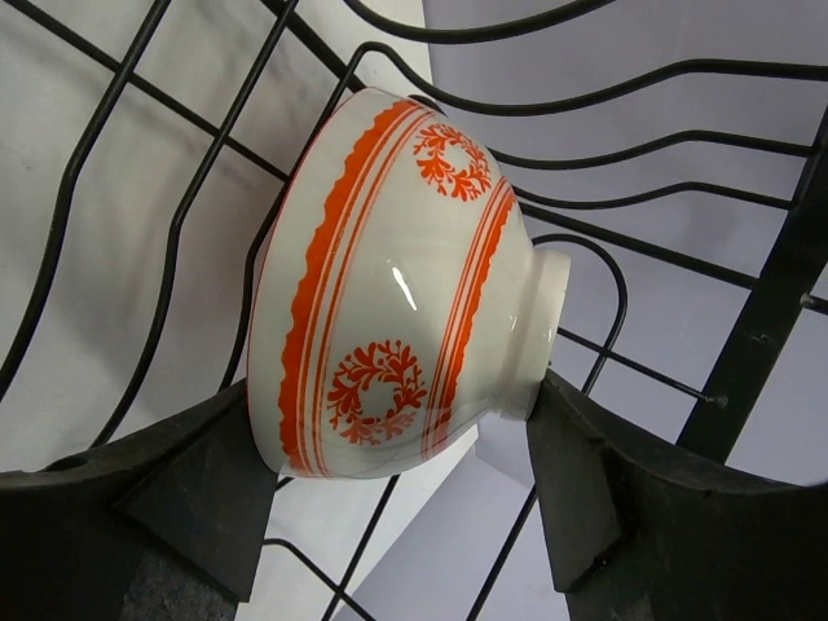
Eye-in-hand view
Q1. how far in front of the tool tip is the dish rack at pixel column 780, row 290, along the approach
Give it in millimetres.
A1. 27 mm

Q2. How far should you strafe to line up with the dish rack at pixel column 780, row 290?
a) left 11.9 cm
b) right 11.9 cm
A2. b

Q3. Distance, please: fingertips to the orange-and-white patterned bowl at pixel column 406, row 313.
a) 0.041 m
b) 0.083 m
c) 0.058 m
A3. c

